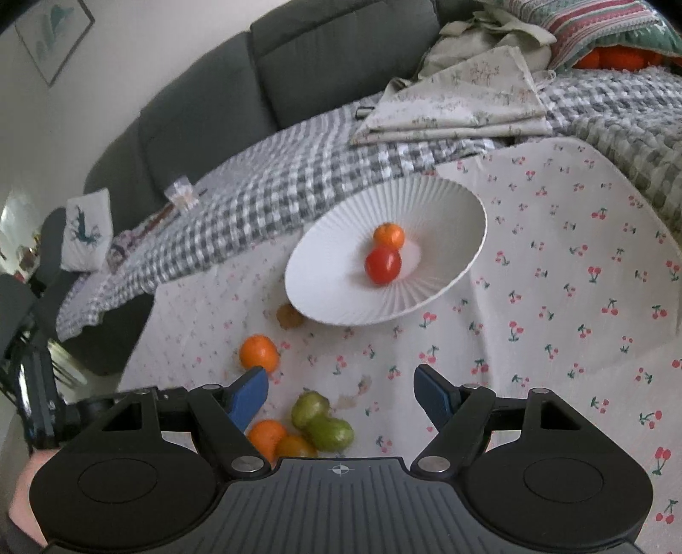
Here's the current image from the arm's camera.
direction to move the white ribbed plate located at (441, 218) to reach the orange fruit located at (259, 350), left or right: left
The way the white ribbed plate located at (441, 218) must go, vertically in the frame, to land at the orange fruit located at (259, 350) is down.
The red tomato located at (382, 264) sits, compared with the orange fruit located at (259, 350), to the right in the photo.
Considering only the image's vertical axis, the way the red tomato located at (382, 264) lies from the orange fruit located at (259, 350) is up.
